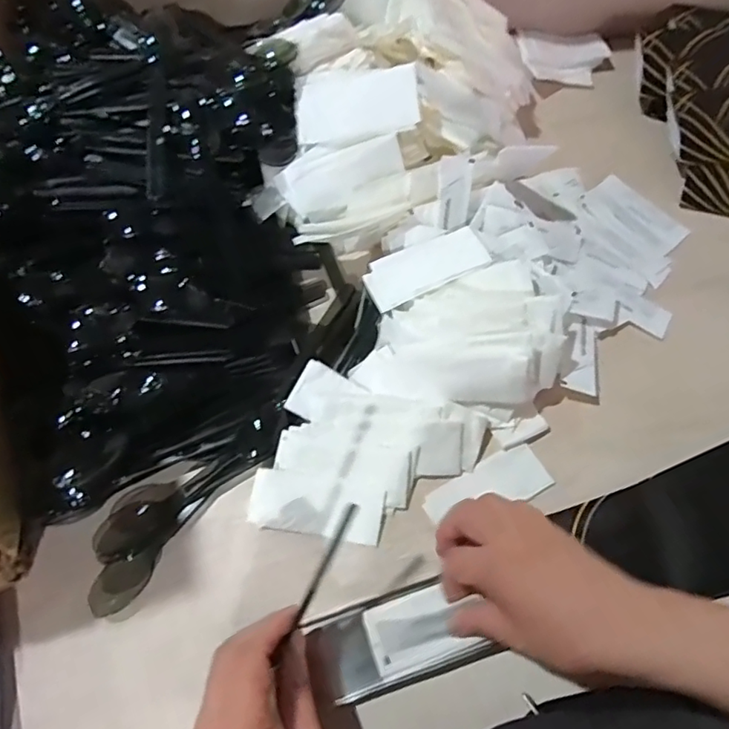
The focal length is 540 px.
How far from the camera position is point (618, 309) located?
46.0cm

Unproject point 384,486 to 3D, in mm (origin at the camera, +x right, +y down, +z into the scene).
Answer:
(15, 92, 410)

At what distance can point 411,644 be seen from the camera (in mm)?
368

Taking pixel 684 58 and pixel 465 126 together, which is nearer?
pixel 465 126

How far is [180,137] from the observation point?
41.3cm

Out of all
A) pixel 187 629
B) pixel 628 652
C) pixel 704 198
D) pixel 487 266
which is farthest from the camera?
pixel 704 198

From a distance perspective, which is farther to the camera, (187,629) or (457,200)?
(457,200)

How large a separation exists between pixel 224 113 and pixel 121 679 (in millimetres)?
416

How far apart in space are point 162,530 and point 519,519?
10.04 inches

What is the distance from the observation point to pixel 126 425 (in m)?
0.38

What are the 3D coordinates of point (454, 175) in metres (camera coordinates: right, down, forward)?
(0.073, -0.153, 0.441)

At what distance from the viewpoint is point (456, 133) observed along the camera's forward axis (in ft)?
1.51

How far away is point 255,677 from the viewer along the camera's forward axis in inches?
11.55

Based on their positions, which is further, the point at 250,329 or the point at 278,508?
the point at 250,329

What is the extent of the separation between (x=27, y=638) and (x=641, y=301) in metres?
0.54

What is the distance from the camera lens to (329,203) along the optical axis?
18.29 inches

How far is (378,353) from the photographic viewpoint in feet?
1.40

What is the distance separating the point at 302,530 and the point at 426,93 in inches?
14.30

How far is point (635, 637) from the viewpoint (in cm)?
31.2

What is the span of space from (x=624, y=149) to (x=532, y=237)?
0.600 feet

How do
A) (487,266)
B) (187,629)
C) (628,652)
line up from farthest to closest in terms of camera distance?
1. (487,266)
2. (187,629)
3. (628,652)

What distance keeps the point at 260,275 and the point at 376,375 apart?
13.2cm

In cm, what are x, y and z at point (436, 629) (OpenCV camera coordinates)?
(4.9, 18.0, 36.9)
